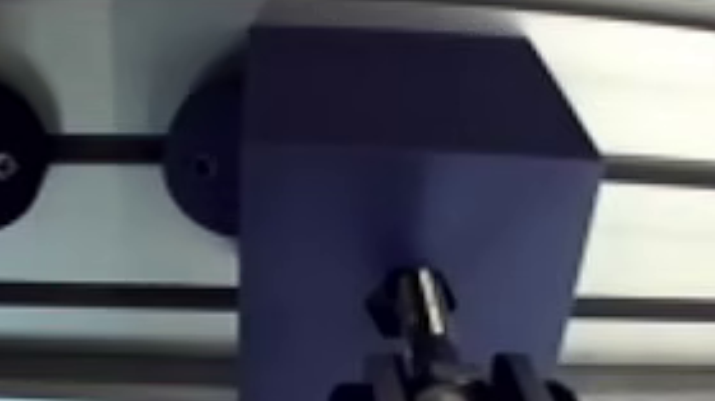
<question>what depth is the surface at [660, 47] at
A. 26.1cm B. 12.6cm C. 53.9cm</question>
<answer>A</answer>
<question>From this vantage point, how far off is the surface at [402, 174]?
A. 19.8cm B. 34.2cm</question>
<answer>A</answer>
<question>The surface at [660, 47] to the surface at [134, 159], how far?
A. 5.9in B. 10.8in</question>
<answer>A</answer>
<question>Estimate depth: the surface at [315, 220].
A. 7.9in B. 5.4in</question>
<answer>A</answer>
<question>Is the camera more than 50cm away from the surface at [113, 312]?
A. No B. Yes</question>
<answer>A</answer>
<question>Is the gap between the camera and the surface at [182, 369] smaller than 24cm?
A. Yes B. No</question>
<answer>B</answer>
